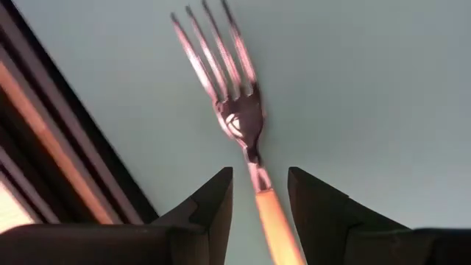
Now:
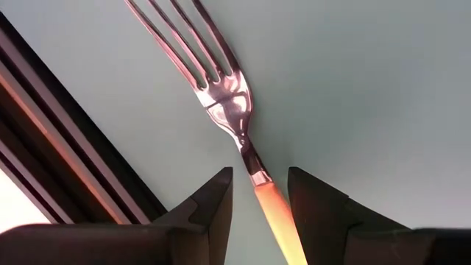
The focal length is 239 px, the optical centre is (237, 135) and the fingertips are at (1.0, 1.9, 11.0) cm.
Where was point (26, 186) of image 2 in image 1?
[14, 185]
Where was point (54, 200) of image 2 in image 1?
[43, 200]
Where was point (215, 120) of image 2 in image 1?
[228, 133]
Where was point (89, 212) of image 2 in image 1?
[77, 212]
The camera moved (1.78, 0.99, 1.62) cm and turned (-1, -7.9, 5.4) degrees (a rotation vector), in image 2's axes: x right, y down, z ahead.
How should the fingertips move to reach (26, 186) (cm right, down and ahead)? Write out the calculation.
Same point in image 1: (14, 185)
Lens distortion: small
Corrected for the turn = (14, 185) rotated by (1, 7.9, -5.4) degrees = (74, 193)
Parallax in x = 74 - 26 = 48 px
Pixels from centre = 74 - 237 = -163 px
Depth = (focal length * move right - pixels from centre * move ahead) / parallax = (239 * 1.78 - (-163) * 1.62) / 48 = (425.42 - (-264.06)) / 48 = 689.48 / 48 = 14.4 cm
Right of the camera: about -12.9 cm
Down from the camera: about 3.2 cm
Offset = (right, down, depth) - fingertips = (-12.9, 3.2, 14.4) - (1.0, 1.9, 11.0) = (-13.9, 1.3, 3.4) cm
Between the fingers? no
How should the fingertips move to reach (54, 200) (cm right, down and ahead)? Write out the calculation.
Same point in image 1: (43, 200)
Lens distortion: small
Corrected for the turn = (43, 200) rotated by (1, 7.9, -5.4) degrees = (99, 205)
Parallax in x = 99 - 54 = 45 px
Pixels from centre = 99 - 237 = -138 px
Depth = (focal length * move right - pixels from centre * move ahead) / parallax = (239 * 1.78 - (-138) * 1.62) / 45 = (425.42 - (-223.56)) / 45 = 648.98 / 45 = 14.4 cm
Right of the camera: about -11.2 cm
Down from the camera: about 4.0 cm
Offset = (right, down, depth) - fingertips = (-11.2, 4.0, 14.4) - (1.0, 1.9, 11.0) = (-12.2, 2.1, 3.4) cm
Between the fingers? no
